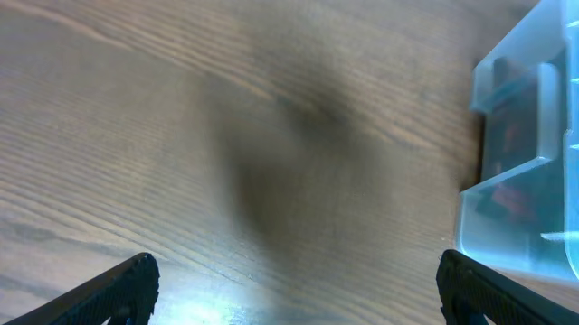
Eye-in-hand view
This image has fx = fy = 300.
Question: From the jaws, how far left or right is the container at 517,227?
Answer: Probably 18.7 cm right.

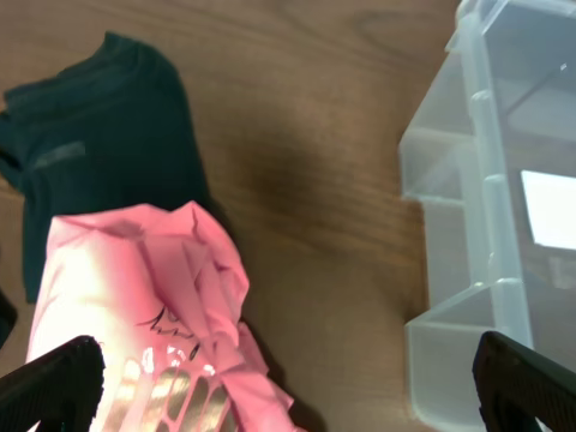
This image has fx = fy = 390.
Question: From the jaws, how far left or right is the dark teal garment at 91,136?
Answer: Probably 13.3 cm left.

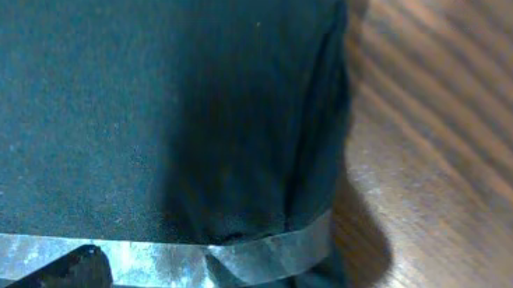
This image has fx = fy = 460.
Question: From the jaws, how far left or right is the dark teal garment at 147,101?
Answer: Probably 4.6 cm left.

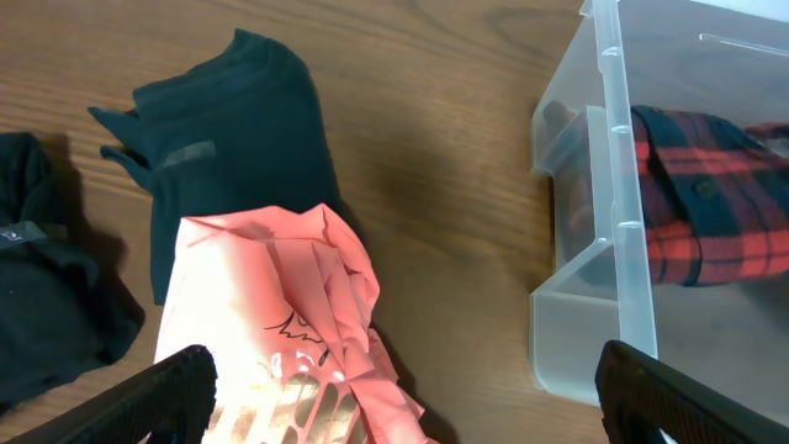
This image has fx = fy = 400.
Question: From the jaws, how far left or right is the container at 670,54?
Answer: Probably 18.2 cm right.

